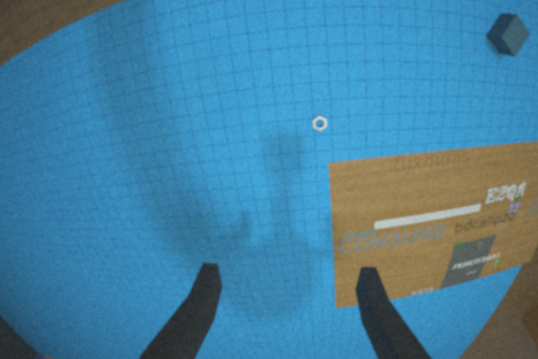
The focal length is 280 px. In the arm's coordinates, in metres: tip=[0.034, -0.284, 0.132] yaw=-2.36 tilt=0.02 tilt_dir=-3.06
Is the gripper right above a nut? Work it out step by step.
Nut: at (322, 126)
Going straight down, the gripper lands at: (289, 159)
Error right in the picture ≈ 0.030 m
Error up in the picture ≈ 0.037 m
Picture right, in the arm's axes = (cos(yaw), sin(yaw)) = (cos(-2.36), sin(-2.36)) = (-0.710, -0.704)
Picture up, in the arm's axes = (-sin(yaw), cos(yaw)) = (0.704, -0.710)
Move = error right · picture right + error up · picture up = 0.030 · (-0.710, -0.704) + 0.037 · (0.704, -0.710) = (0.005, -0.047) m
New position = tip + move = (0.034, -0.284) + (0.005, -0.047) = (0.039, -0.331) m
Length of the move = √(0.005² + (-0.047)²) = 0.047 m
Lined up (within 0.02 m)? 0.047 ≥ 0.02, so no
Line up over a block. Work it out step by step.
Block: at (508, 34)
Going straight down, the gripper lands at: (289, 159)
Error right in the picture ≈ 0.207 m
Error up in the picture ≈ 0.153 m
Picture right, in the arm's axes = (cos(yaw), sin(yaw)) = (cos(-2.36), sin(-2.36)) = (-0.710, -0.704)
Picture up, in the arm's axes = (-sin(yaw), cos(yaw)) = (0.704, -0.710)
Move = error right · picture right + error up · picture up = 0.207 · (-0.710, -0.704) + 0.153 · (0.704, -0.710) = (-0.039, -0.254) m
New position = tip + move = (0.034, -0.284) + (-0.039, -0.254) = (-0.005, -0.538) m
Length of the move = √((-0.039)² + (-0.254)²) = 0.257 m
Lined up already (within 0.02 m)? 0.257 ≥ 0.02, so no
